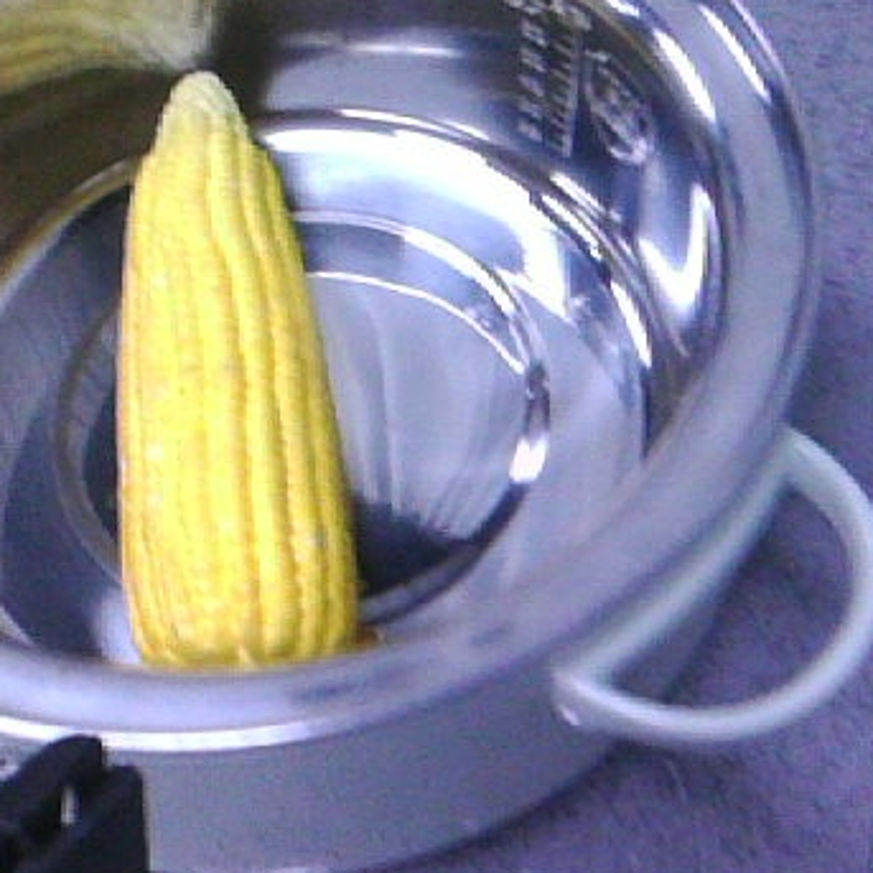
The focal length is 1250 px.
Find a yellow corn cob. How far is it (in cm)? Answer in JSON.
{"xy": [225, 403], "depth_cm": 28.5}
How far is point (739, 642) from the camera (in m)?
0.360
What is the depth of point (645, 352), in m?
0.315
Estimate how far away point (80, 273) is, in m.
0.351
